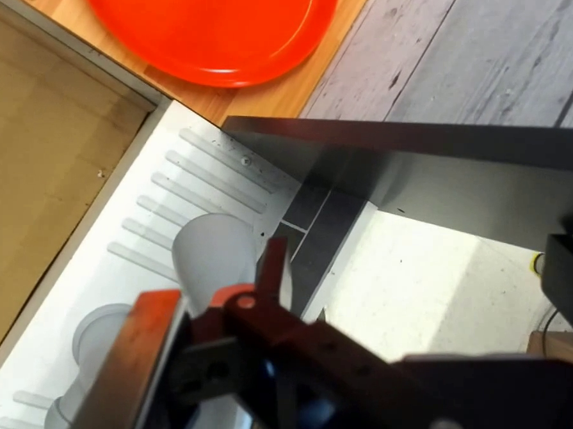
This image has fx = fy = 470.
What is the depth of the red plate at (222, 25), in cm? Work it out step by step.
Real size ≈ 14.5 cm
Opposite edges: (107, 28), (326, 28)
Size in pixels = 326 - 107 = 219 px
Depth = focal length × real size / size in pixels = 470 × 14.5 / 219 = 31.1 cm
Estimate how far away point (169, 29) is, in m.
0.306
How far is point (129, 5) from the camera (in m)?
0.293
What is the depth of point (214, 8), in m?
0.318
